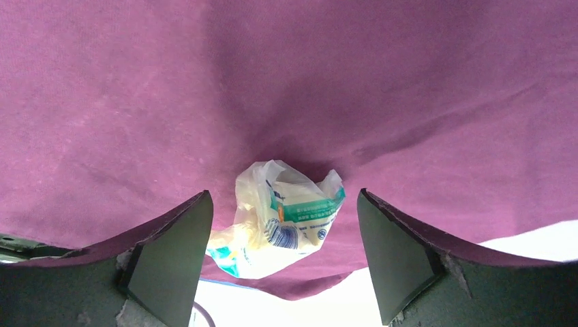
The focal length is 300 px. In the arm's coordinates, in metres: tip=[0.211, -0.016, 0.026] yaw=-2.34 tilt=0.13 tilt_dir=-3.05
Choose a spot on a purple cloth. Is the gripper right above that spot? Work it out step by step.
Purple cloth: at (412, 93)
Where the gripper would land: (284, 197)
Error right in the picture ~ 0.055 m
Error up in the picture ~ 0.050 m
Picture right, in the arm's axes = (cos(yaw), sin(yaw)) = (cos(-2.34), sin(-2.34)) = (-0.696, -0.718)
Picture up, in the arm's axes = (-sin(yaw), cos(yaw)) = (0.718, -0.696)
Move = error right * picture right + error up * picture up = 0.055 * (-0.696, -0.718) + 0.050 * (0.718, -0.696) = (-0.002, -0.074) m
New position = tip + move = (0.211, -0.016) + (-0.002, -0.074) = (0.209, -0.090) m
Length of the move = sqrt((-0.002)**2 + (-0.074)**2) = 0.074 m
Lined up (within 0.02 m)? 0.074 >= 0.02, so no
